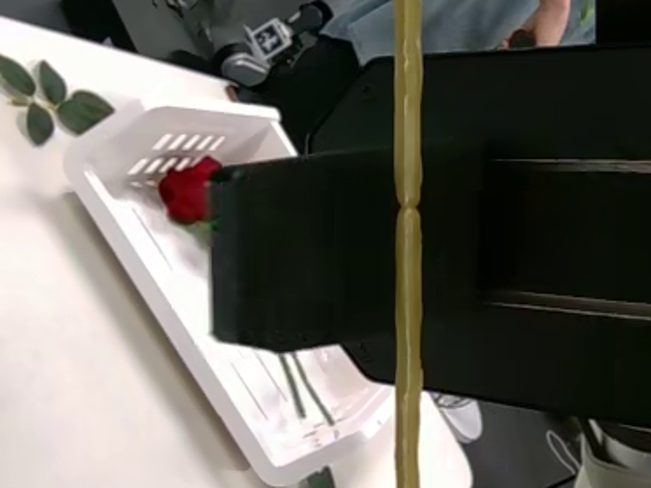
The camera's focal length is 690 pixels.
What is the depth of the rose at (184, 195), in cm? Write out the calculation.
Physical span: about 6.1 cm
Edge pixels: (177, 223), (193, 167)
Span in the image = sqrt((193 - 177)^2 + (223 - 167)^2) = 58 px
Depth = focal length * physical span / span in the image = 690 * 6.1 / 58 = 72.6 cm
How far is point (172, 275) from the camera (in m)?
0.680
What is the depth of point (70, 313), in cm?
55.9
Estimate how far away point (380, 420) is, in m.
0.648
